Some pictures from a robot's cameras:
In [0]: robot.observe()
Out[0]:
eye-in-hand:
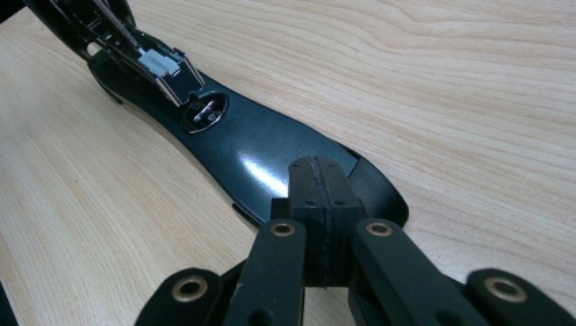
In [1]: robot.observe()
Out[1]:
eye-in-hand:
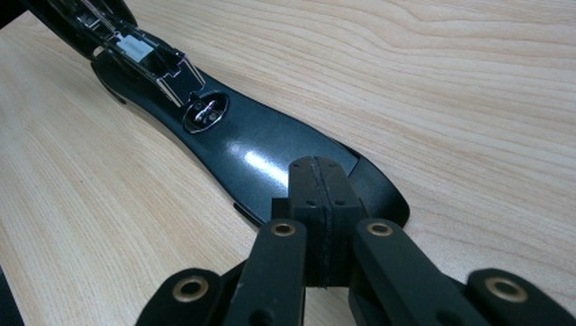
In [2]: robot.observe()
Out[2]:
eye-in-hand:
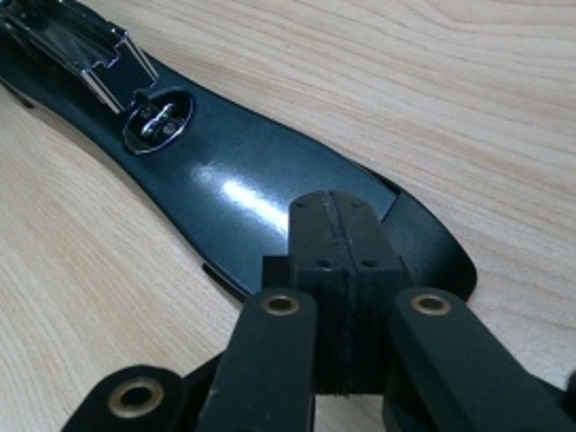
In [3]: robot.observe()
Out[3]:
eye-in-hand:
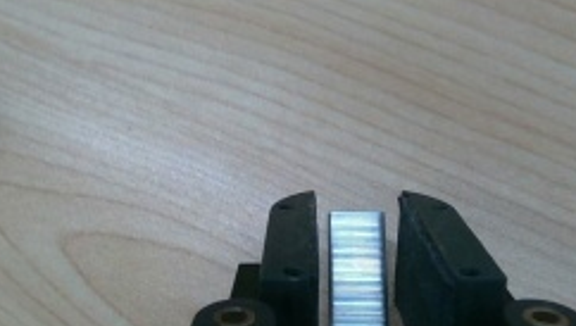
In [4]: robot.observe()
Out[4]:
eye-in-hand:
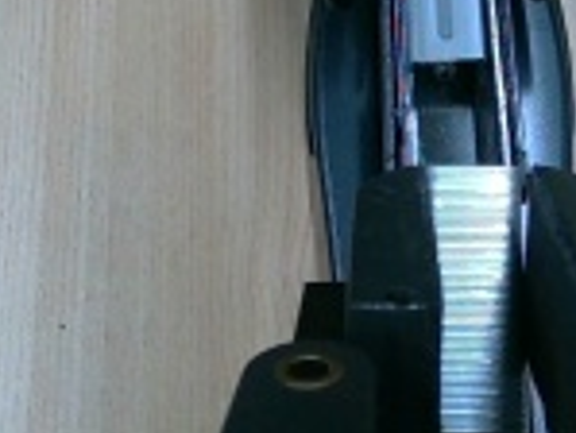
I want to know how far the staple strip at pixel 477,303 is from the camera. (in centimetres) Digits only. 9.6
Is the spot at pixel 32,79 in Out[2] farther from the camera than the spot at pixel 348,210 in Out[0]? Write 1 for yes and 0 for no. 1
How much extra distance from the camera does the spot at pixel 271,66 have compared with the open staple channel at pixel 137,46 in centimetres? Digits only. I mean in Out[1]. 3.0
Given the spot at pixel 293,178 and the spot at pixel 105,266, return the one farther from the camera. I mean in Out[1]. spot at pixel 105,266
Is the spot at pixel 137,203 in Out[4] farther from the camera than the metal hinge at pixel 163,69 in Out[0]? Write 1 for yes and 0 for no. 1
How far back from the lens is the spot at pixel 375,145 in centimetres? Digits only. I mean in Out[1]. 13.7
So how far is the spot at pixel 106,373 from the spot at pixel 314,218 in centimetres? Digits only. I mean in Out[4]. 5.0
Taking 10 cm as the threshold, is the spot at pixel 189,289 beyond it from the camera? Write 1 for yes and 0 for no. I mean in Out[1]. 0
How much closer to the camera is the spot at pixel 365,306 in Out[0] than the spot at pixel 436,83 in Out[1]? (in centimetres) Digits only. 8.0
